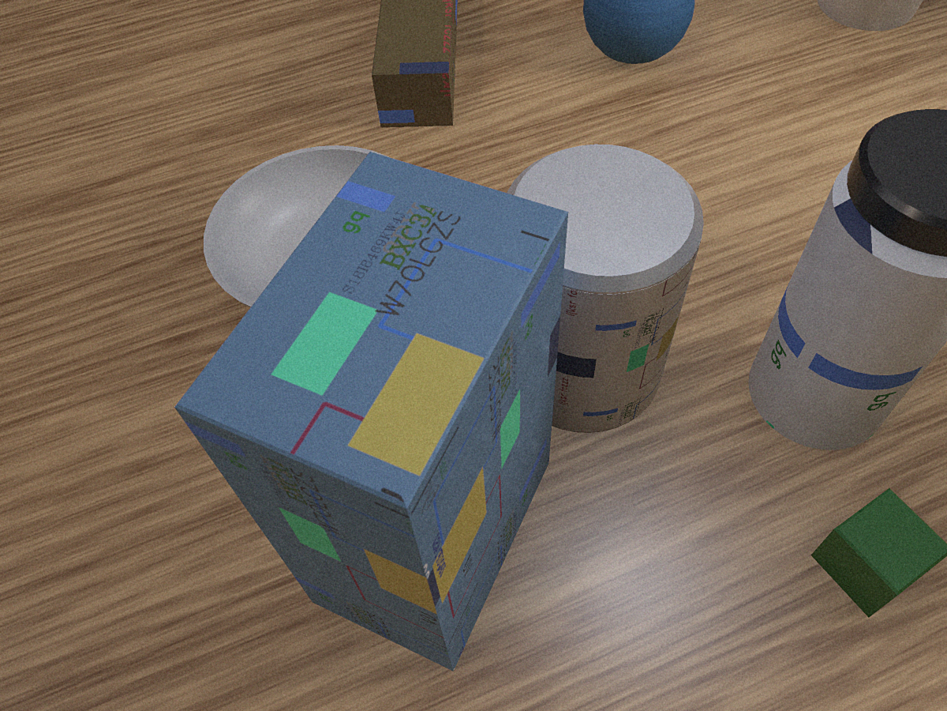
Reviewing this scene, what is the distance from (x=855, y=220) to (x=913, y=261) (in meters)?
0.022

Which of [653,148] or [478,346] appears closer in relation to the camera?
[478,346]

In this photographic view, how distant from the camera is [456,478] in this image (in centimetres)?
20.9

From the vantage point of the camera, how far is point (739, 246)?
42.2 centimetres

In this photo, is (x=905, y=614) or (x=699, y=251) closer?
(x=905, y=614)

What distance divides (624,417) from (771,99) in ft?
0.823

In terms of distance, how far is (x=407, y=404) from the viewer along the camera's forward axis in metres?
0.191

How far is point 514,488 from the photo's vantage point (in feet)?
0.970

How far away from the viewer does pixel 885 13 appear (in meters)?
0.505

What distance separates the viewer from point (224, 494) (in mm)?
356

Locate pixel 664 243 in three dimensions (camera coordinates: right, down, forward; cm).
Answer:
(6.7, -3.9, 28.1)

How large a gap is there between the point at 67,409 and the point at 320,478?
0.253 m

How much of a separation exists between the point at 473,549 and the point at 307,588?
81mm

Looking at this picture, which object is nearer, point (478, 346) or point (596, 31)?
point (478, 346)

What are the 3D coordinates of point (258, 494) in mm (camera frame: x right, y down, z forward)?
(-61, 39, 225)

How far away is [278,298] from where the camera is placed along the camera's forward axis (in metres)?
0.211

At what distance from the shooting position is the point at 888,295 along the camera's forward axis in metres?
0.264
